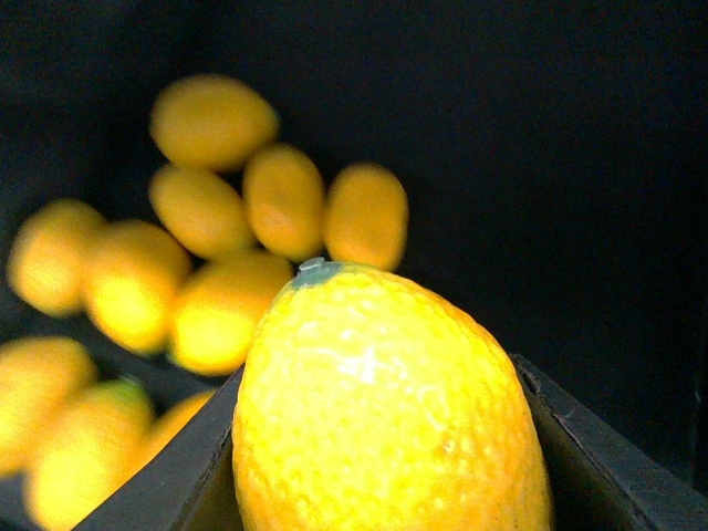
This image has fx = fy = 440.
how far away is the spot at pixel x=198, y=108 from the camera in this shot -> 12.7 inches
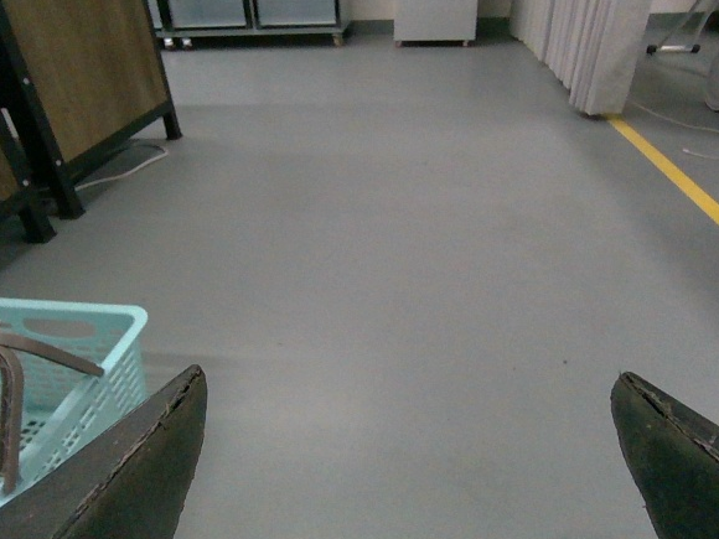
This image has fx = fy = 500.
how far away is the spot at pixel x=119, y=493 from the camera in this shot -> 2.8 inches
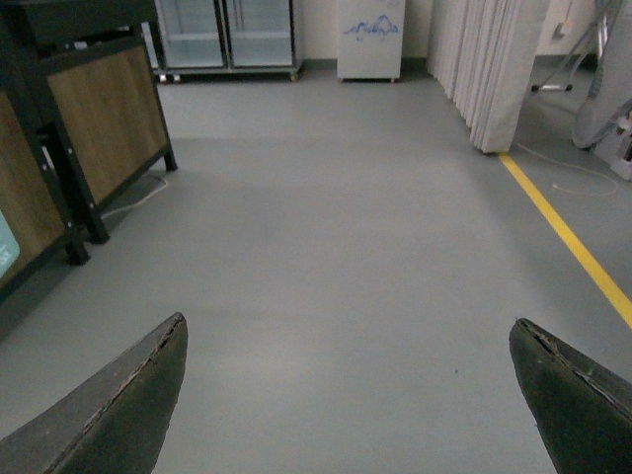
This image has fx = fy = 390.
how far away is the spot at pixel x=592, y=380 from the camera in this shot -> 2.9 inches
